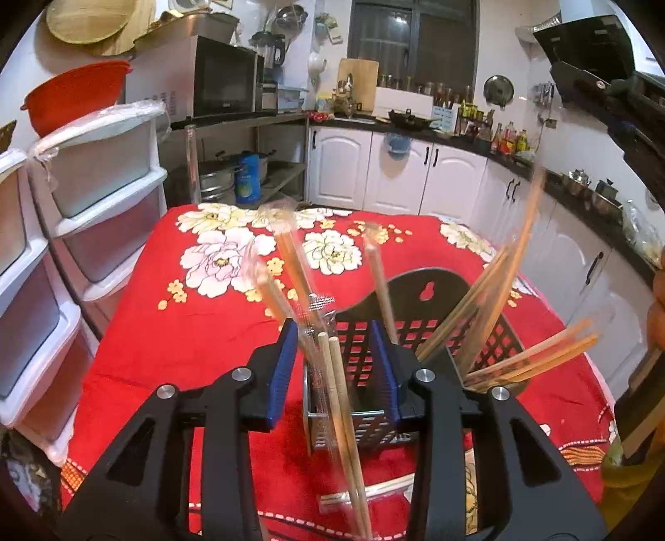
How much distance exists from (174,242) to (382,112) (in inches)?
79.67

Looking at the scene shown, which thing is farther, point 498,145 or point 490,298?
point 498,145

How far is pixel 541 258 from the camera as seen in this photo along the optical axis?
0.852 m

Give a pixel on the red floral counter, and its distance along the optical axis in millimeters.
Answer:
[200, 333], 286 millimeters

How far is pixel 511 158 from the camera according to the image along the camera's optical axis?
4.091ft

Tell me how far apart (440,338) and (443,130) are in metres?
2.127

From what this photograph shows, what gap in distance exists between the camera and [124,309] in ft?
0.950

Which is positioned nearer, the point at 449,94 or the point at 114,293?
the point at 114,293

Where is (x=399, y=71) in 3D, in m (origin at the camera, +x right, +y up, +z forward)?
(0.587, 1.695, 1.711)

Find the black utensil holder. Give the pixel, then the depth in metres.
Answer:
[429, 327], 0.198 metres

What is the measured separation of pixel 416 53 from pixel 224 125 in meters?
2.004

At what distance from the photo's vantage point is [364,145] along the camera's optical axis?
1.544 meters

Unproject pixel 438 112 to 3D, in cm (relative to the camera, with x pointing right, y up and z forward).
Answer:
(89.3, 127.8, 173.8)

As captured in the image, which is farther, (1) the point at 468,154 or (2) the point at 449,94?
(2) the point at 449,94

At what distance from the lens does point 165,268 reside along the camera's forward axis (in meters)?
0.367

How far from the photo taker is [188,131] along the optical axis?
50.6cm

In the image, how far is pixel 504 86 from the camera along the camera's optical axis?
1.400m

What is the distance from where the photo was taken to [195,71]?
0.457 metres

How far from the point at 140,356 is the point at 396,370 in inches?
12.24
